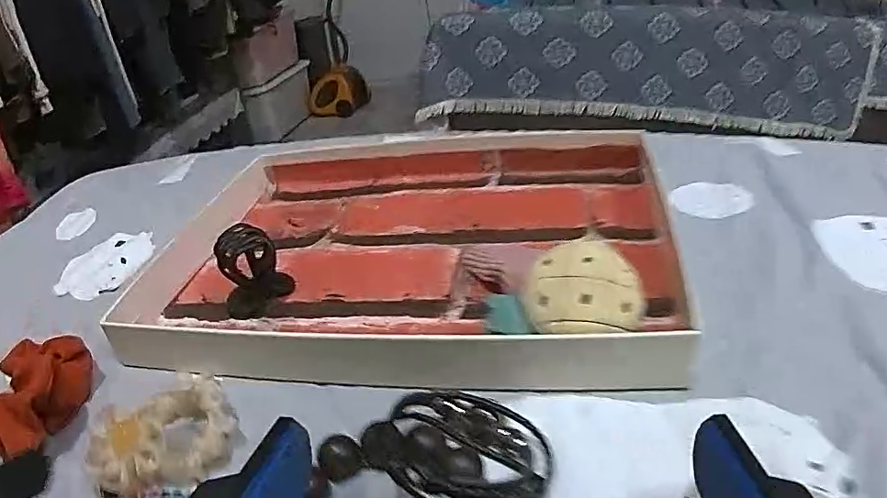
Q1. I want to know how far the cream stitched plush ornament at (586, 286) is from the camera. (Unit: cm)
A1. around 25.6 cm

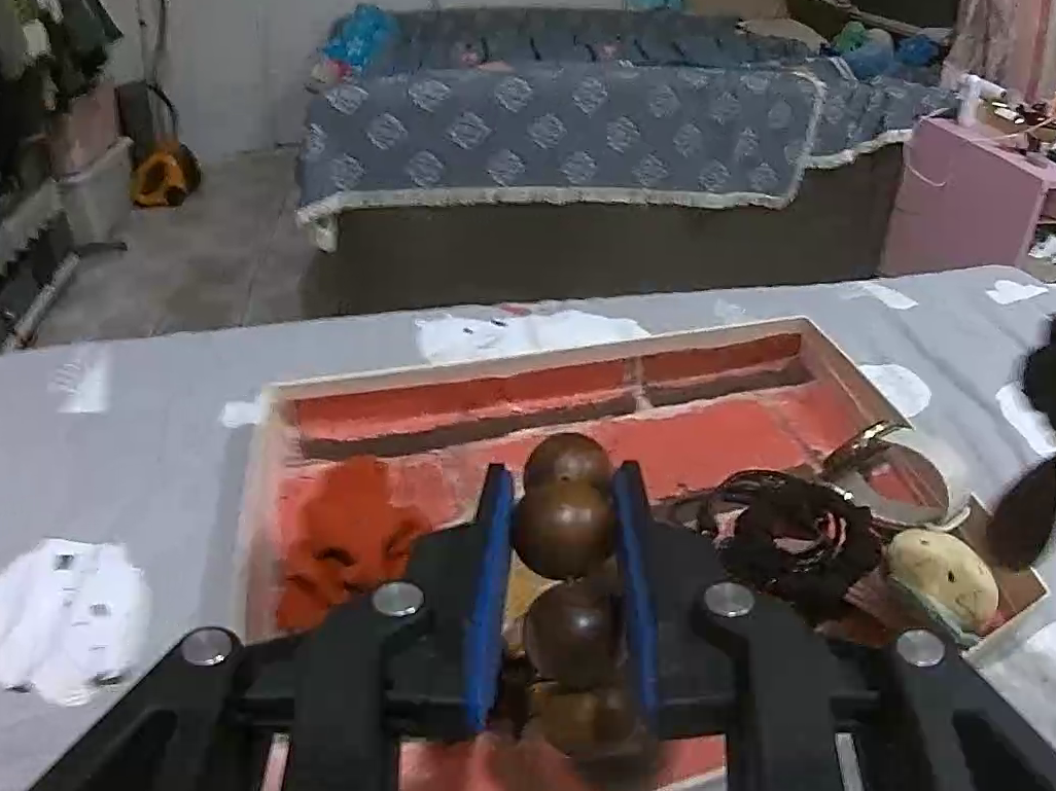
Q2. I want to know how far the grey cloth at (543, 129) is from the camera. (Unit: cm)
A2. around 138.7 cm

